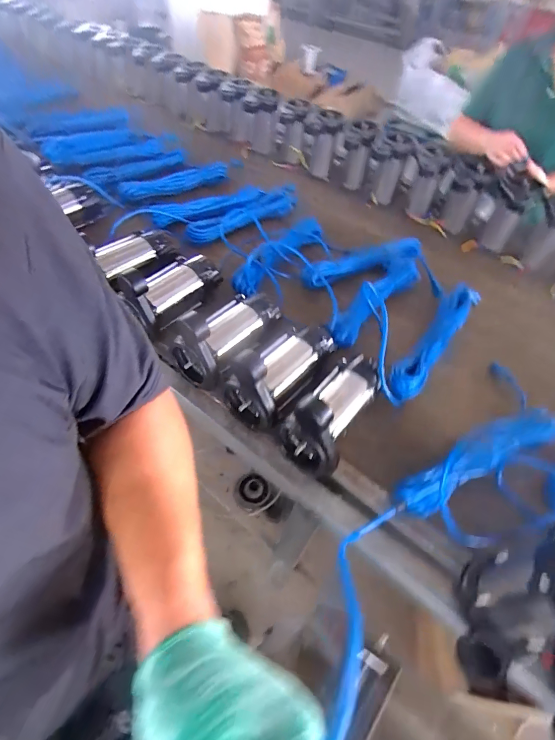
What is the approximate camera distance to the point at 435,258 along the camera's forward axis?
1110mm

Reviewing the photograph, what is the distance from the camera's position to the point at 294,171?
4.350 feet

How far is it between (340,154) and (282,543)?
4.219 ft

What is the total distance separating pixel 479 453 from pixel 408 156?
0.855 m

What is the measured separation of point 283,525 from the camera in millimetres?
1275

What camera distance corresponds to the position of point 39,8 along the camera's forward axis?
161.6 centimetres

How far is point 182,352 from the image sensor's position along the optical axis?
0.734m

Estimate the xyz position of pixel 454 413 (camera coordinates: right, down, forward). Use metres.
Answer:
(0.413, 0.101, 0.879)

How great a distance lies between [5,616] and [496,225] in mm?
1301

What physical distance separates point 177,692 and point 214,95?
1.605 m

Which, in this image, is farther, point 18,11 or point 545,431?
point 18,11

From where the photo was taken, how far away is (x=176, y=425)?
362mm

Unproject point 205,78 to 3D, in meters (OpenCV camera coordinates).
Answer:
(-0.241, -0.980, 1.264)

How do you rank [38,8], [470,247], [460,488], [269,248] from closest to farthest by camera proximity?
1. [460,488]
2. [269,248]
3. [470,247]
4. [38,8]

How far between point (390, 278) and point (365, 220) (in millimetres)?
380

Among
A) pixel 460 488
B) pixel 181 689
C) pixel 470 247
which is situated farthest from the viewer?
pixel 470 247

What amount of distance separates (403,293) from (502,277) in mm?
353

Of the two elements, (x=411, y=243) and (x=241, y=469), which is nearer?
(x=411, y=243)

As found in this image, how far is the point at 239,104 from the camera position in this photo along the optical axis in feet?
4.175

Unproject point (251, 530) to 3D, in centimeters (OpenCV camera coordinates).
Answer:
(-9.1, 55.5, 129.9)

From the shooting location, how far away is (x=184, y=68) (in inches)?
50.61

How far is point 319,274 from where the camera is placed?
907mm
